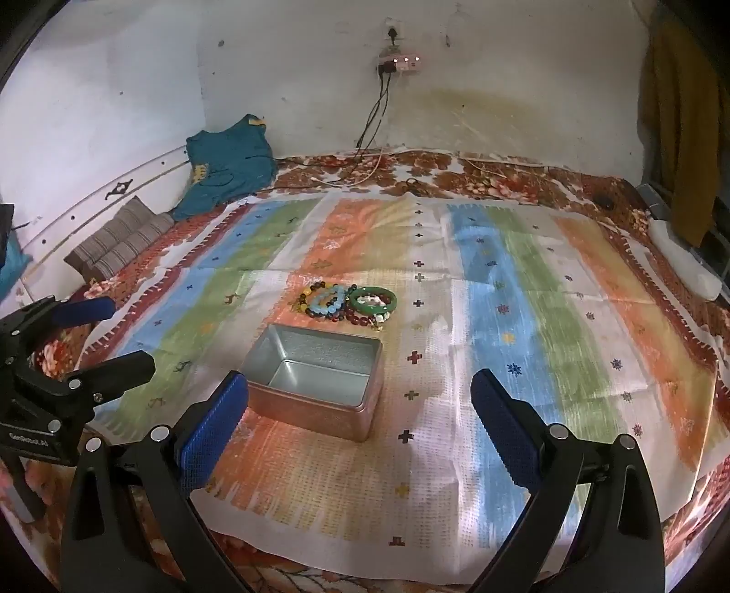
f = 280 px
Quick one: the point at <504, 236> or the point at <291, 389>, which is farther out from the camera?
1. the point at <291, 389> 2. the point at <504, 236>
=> 2
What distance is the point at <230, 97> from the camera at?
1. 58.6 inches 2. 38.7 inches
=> 2
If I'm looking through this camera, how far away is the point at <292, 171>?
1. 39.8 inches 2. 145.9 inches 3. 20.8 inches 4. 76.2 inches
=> 1
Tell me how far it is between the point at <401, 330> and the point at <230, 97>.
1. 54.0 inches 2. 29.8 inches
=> 1
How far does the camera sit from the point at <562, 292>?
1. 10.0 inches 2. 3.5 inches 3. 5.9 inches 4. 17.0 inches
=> 4
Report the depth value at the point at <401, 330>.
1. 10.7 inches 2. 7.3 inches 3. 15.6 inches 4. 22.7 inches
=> 3
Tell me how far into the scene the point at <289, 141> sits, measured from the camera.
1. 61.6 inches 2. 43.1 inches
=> 2
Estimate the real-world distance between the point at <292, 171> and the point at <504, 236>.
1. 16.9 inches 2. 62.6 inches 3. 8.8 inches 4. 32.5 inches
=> 4
